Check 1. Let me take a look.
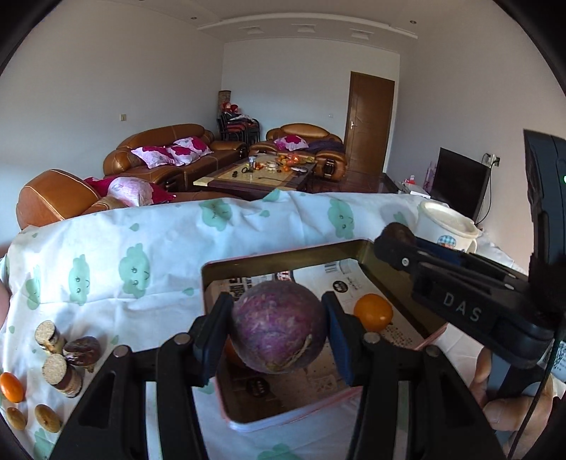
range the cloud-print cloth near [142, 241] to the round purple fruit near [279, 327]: 8.6 inches
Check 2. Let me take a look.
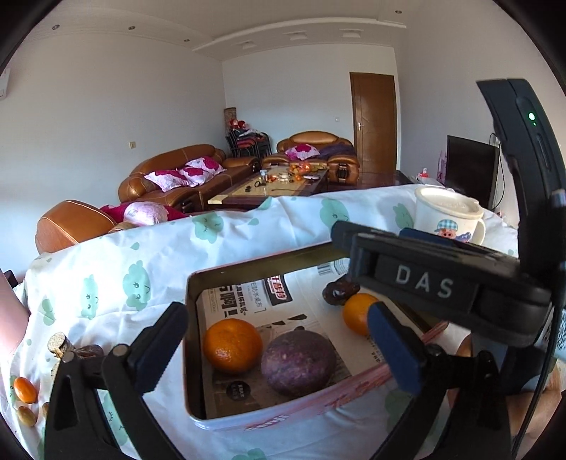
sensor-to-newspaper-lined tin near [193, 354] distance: 5.6 inches
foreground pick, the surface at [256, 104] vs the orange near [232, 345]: the orange near [232, 345]
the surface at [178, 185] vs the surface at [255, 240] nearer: the surface at [255, 240]
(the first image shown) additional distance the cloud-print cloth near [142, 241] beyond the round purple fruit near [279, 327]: 5.6 inches
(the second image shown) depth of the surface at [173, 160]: 101.2 inches
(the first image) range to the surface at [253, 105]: 148.1 inches
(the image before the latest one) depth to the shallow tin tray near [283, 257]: 8.9 inches
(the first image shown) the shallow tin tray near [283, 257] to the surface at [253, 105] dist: 178.3 inches
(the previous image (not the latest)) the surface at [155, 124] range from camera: 94.8 inches
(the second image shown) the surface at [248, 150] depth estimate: 149.4 inches
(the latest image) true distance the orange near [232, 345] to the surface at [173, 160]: 119.4 inches
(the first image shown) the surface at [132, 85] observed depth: 68.2 inches
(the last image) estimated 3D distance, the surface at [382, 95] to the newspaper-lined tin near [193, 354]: 185.8 inches
